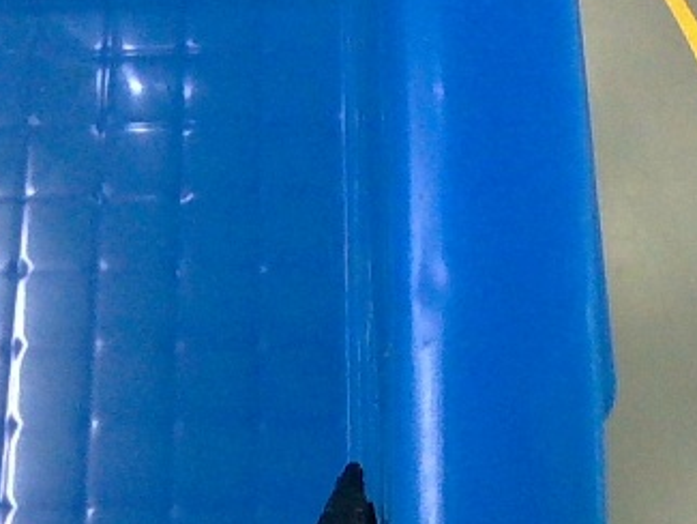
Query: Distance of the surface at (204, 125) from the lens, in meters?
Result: 0.242
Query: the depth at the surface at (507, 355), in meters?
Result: 0.067
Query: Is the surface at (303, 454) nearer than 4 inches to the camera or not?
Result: Nope.
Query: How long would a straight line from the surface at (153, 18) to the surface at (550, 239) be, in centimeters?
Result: 20.7
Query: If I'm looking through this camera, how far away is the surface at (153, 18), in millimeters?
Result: 251
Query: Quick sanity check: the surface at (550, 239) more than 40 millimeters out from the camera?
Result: Yep.
